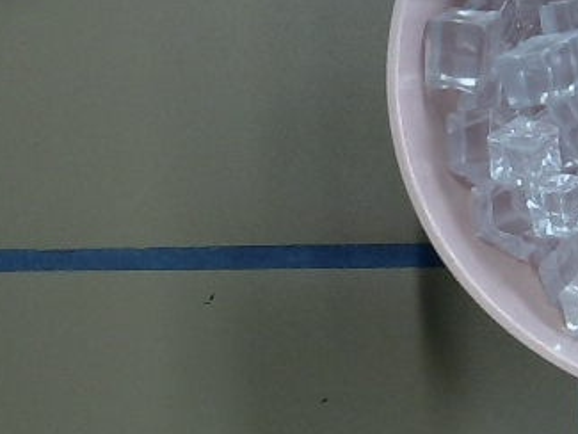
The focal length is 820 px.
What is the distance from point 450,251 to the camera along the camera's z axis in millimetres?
243

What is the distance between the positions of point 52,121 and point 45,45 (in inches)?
1.37

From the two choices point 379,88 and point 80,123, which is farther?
point 80,123

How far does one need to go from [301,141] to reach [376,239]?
0.053 m

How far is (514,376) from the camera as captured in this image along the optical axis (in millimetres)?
325

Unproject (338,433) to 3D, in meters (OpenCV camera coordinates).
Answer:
(0.021, 0.091, 0.341)

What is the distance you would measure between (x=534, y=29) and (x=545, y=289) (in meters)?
0.091

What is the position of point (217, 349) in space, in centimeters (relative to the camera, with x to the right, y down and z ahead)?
(-3.0, 5.7, 35.6)

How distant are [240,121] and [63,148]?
0.271ft

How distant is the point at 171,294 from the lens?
362 mm

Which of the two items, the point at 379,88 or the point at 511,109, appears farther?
the point at 379,88

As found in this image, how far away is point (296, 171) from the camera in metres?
0.353

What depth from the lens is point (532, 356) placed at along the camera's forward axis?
1.064ft

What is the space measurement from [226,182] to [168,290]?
0.054m

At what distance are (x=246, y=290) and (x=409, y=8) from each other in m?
0.149

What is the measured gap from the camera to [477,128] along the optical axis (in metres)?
0.282

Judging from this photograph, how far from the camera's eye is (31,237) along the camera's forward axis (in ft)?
1.245

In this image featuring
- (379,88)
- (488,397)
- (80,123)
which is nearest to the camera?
(488,397)

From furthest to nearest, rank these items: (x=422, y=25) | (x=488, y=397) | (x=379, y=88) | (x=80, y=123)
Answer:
(x=80, y=123)
(x=379, y=88)
(x=488, y=397)
(x=422, y=25)

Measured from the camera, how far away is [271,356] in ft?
1.147

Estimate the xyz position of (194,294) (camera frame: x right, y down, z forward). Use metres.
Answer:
(-0.041, 0.034, 0.360)

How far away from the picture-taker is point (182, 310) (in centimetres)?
36.0
